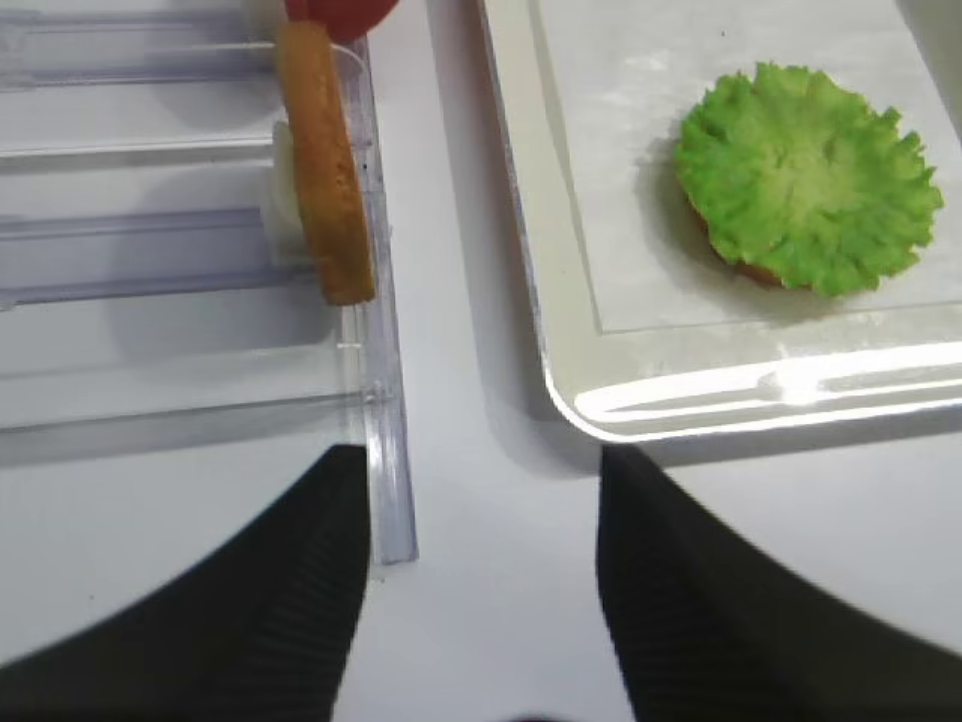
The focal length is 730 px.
- With respect to the gripper, is the frilly lettuce leaf located on the left or on the right?
- Right.
- how much further forward from the fingertips to the frilly lettuce leaf
No need to be exact.
- Approximately 9 inches.
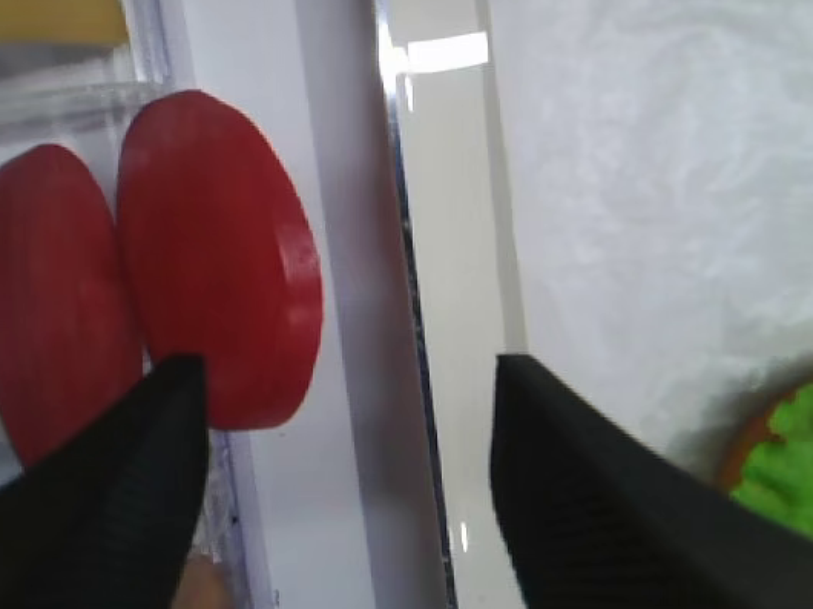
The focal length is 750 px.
- With respect to the gripper, is the red tomato slice located at <215, 238> located on the left or on the right?
- Left.
- how much further forward from the fingertips to the red tomato slice located at <215, 238>
No need to be exact.
- Approximately 2 inches.
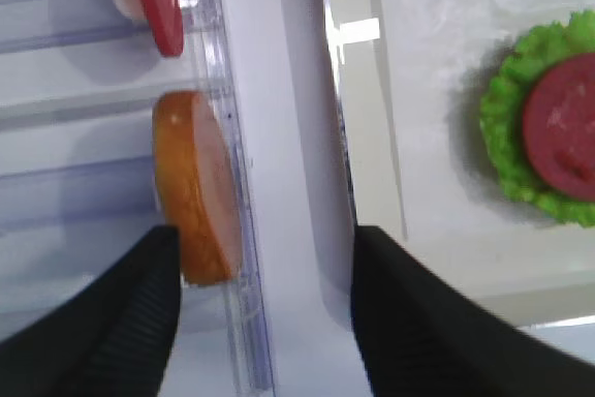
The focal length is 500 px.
- With respect to the gripper, is the frilly lettuce leaf located on the left or on the right?
- Right.
- how much further forward from the fingertips to the frilly lettuce leaf
No need to be exact.
- Approximately 7 inches.
